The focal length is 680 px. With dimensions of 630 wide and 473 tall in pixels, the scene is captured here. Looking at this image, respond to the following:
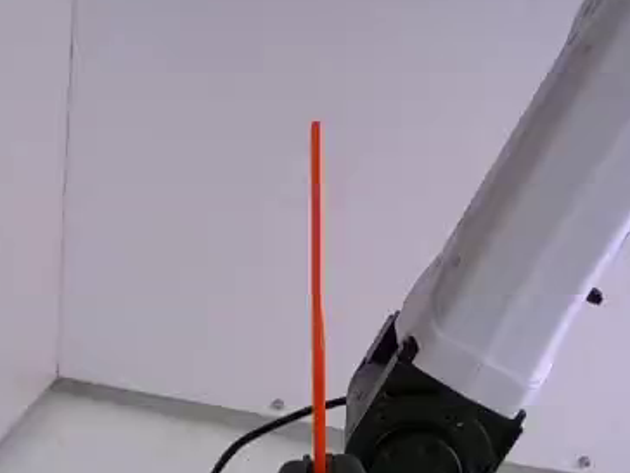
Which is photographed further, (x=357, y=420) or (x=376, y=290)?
(x=376, y=290)

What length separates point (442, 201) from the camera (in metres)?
0.803

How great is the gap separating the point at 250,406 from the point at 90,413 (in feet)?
0.687

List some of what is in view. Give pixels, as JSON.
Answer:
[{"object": "thin strap", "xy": [317, 291]}]

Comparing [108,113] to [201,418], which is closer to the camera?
[108,113]

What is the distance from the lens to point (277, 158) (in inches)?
31.58

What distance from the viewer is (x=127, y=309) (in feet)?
2.883

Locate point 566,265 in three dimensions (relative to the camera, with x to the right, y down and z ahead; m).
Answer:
(0.095, 0.011, 0.255)

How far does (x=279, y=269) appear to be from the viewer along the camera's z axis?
2.777ft

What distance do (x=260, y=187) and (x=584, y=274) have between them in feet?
1.928

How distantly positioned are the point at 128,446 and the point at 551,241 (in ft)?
2.374

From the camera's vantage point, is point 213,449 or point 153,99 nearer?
point 153,99

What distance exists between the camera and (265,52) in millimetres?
767

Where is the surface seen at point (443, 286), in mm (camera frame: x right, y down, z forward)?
(52, 20, 273)

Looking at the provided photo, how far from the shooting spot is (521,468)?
91.9cm

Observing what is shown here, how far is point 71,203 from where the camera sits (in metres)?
0.838

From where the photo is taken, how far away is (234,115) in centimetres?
79.0

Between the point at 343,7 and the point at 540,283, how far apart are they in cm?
56.0
